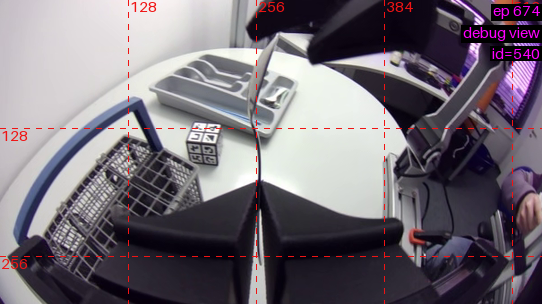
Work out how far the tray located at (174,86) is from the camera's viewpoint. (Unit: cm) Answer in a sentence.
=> Seen from the camera, the tray located at (174,86) lies at a depth of 53.1 centimetres.
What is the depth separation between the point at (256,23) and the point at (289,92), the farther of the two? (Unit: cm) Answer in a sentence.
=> From the camera, the point at (289,92) is more distant than the point at (256,23) by 46.2 centimetres.
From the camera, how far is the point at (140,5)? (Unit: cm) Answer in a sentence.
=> From the viewpoint of this photo, the point at (140,5) is 47.9 centimetres away.
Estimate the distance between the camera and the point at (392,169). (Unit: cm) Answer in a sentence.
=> The point at (392,169) sits 40.0 centimetres from the camera.
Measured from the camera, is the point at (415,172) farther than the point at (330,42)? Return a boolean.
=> True
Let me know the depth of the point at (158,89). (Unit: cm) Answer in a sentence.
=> The image puts the point at (158,89) at a depth of 45.2 centimetres.
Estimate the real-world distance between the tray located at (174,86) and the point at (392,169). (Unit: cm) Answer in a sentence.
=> From the tray located at (174,86) to the point at (392,169) it is 62.3 centimetres.
